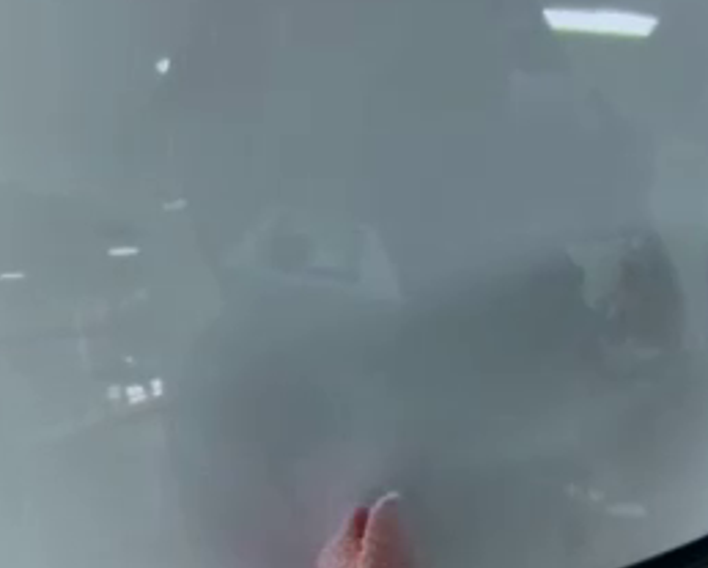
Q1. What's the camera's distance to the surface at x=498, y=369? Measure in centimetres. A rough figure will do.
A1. 13

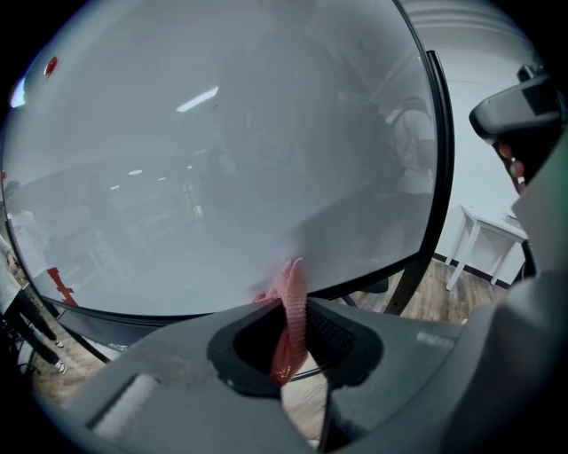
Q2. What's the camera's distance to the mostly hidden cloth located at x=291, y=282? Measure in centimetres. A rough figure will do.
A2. 11

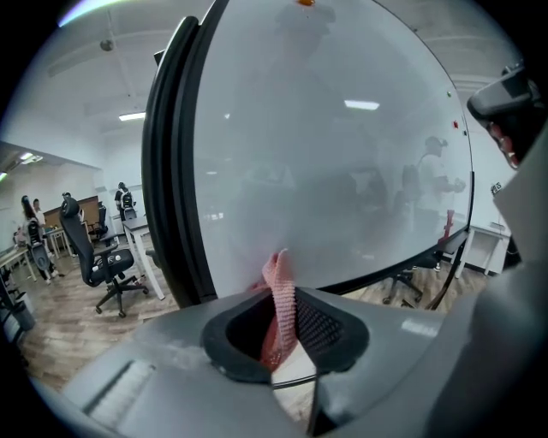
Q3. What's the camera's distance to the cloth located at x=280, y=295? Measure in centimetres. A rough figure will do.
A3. 10

